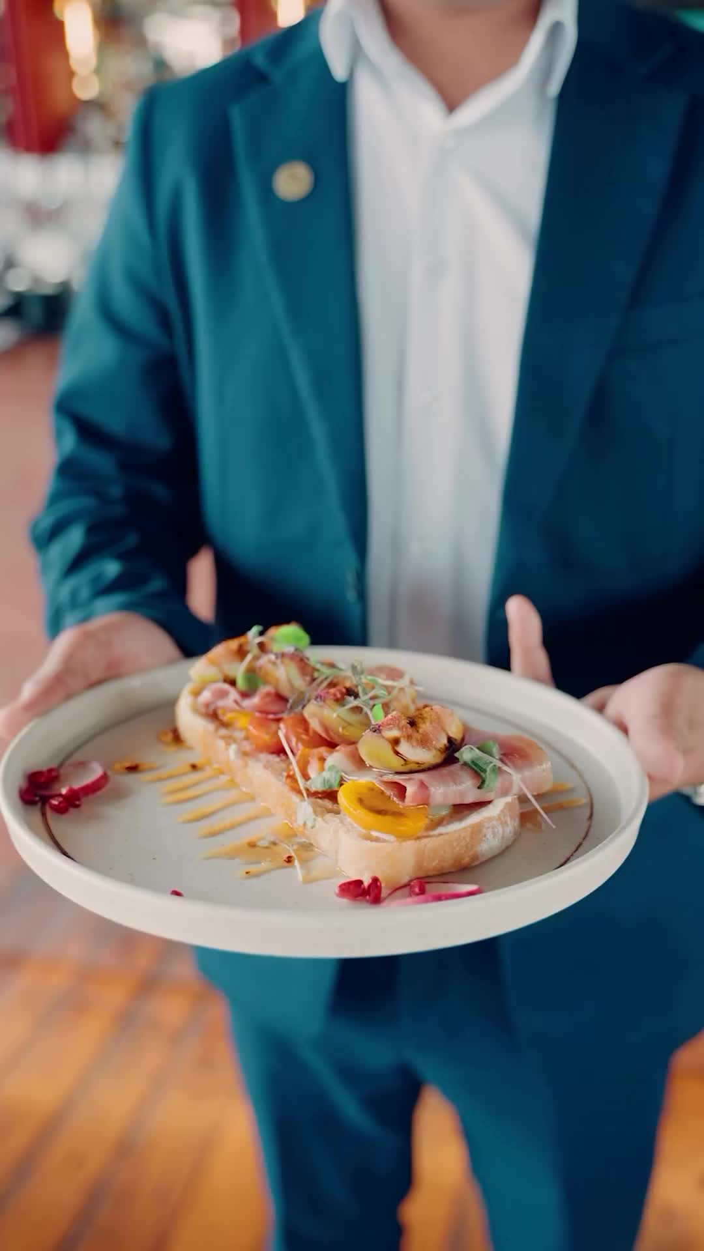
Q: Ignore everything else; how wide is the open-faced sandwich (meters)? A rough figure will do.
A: Around 0.08 meters, I'd say.
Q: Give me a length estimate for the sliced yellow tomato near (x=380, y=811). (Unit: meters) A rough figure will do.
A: Approximately 0.04 meters.
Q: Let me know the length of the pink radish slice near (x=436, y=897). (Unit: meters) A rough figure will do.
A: Looks like 0.03 meters.
